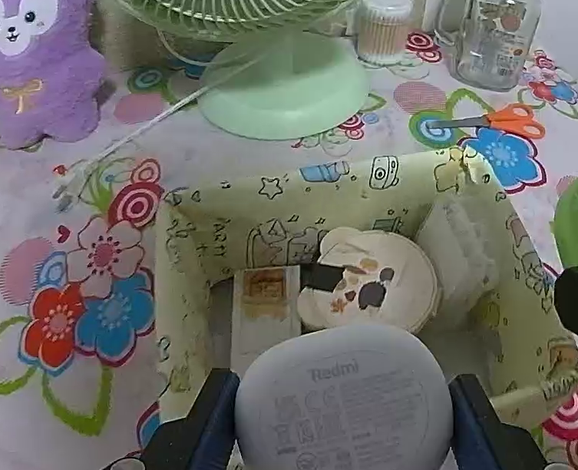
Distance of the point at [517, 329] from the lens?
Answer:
23.6 centimetres
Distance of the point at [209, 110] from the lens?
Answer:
44.5 centimetres
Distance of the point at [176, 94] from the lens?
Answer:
47.7 centimetres
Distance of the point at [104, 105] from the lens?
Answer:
47.6 centimetres
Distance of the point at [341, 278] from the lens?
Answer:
27.4 centimetres
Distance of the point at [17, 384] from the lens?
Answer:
29.5 centimetres
